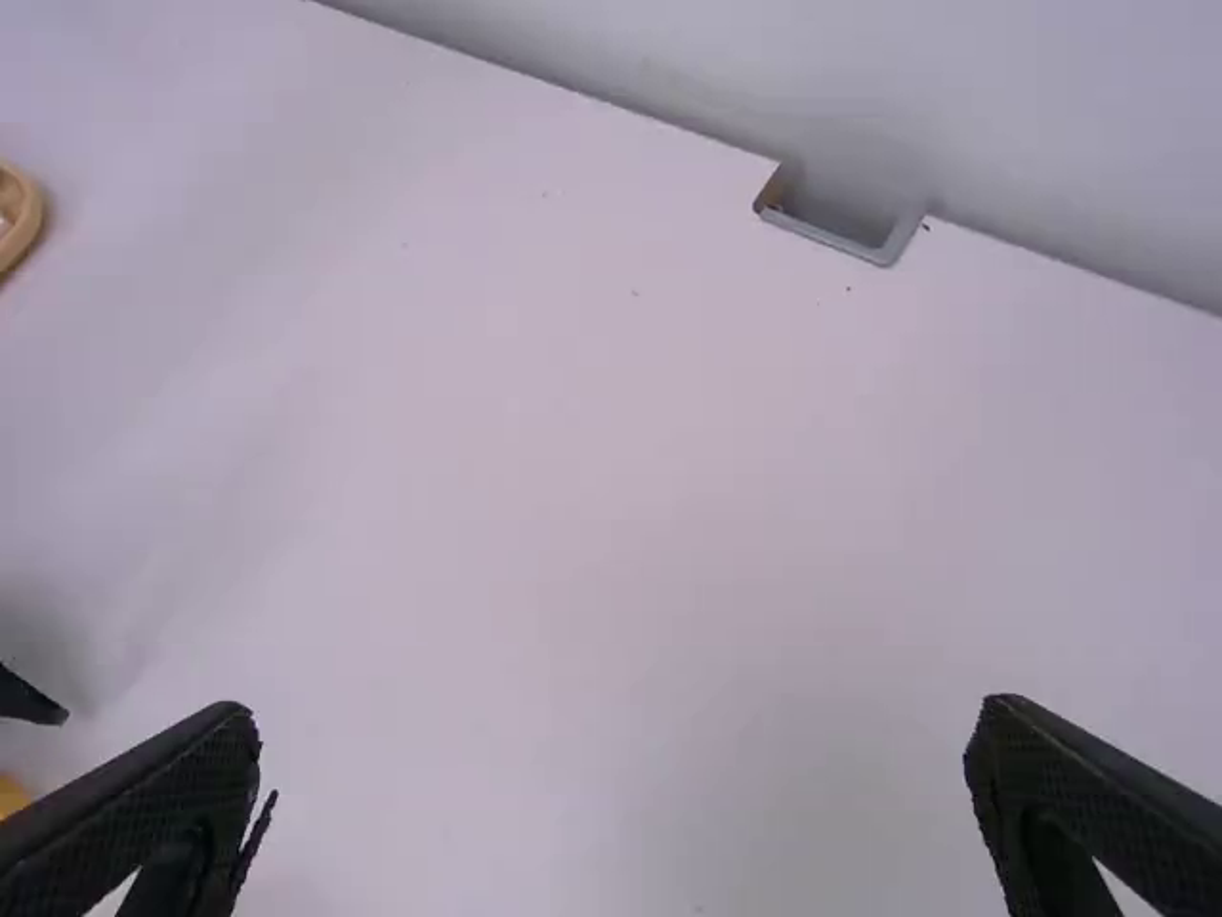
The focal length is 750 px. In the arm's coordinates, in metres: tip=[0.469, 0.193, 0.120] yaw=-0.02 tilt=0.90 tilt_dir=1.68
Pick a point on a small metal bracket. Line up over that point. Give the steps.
Small metal bracket: pixel (839, 234)
Where the gripper would land: (704, 785)
Offset right in the picture ≈ 0.069 m
Offset up in the picture ≈ 0.214 m
Picture right, in the arm's axes = (cos(yaw), sin(yaw)) = (cos(-0.02), sin(-0.02)) = (1.000, -0.020)
Picture up, in the arm's axes = (-sin(yaw), cos(yaw)) = (0.020, 1.000)
Move = offset right × picture right + offset up × picture up = 0.069 × (1.000, -0.020) + 0.214 × (0.020, 1.000) = (0.073, 0.213) m
Target = tip + move = (0.469, 0.193) + (0.073, 0.213) = (0.542, 0.406) m
Distance to move = √(0.073² + 0.213²) = 0.225 m
Lined up to begin with (within 0.02 m)? 0.225 ≥ 0.02, so no
